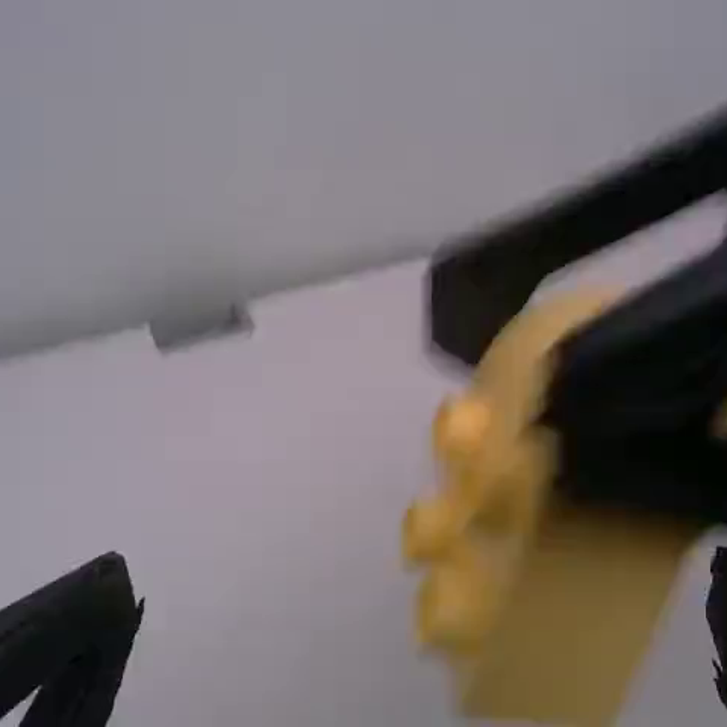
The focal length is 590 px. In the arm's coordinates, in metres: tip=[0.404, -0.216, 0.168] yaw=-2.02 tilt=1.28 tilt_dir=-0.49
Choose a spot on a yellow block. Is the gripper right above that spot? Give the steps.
Yellow block: pixel (568, 608)
Spot straight below the gripper: below the image
Error right in the image ≈ 0.012 m
Error up in the image ≈ -0.016 m (measured in the arm's xy plane; from this camera angle, the point appears above the landing spot)
Image right, in the arm's axes = (cos(yaw), sin(yaw)) = (cos(-2.02), sin(-2.02)) = (-0.434, -0.901)
Image up, in the arm's axes = (-sin(yaw), cos(yaw)) = (0.901, -0.434)
Move = error right · image right + error up · image up = 0.012 · (-0.434, -0.901) + (-0.016) · (0.901, -0.434) = (-0.020, -0.004) m
Target = tip + move = (0.404, -0.216) + (-0.020, -0.004) = (0.384, -0.220) m
Distance to move = √((-0.020)² + (-0.004)²) = 0.02040 m
Lined up (within 0.02 m)? 0.02040 ≥ 0.02, so no
